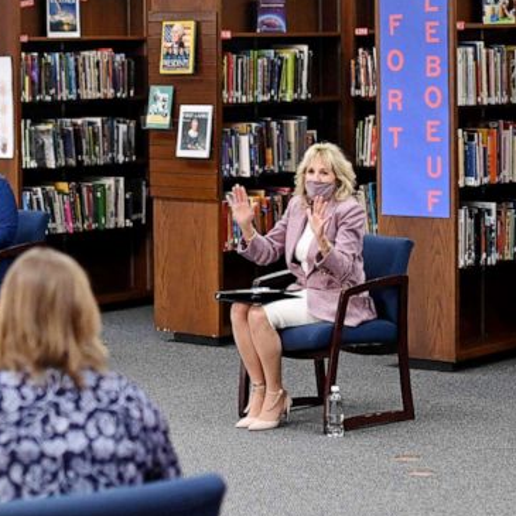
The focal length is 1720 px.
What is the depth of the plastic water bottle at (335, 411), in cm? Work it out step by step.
Edge pixels: (334, 384), (334, 437)
Actual size: about 22.9 cm
Size in pixels = 437 - 384 = 53 px
Distance from the camera = focal length * actual size / size in pixels = 1720 * 22.9 / 53 = 743.2 cm
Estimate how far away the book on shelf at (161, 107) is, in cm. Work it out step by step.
Edge pixels: (161, 85), (158, 130)
Actual size: about 25.1 cm
Size in pixels = sqrt((161 - 158)^2 + (130 - 85)^2) = 45 px
Distance from the camera = focal length * actual size / size in pixels = 1720 * 25.1 / 45 = 959.4 cm
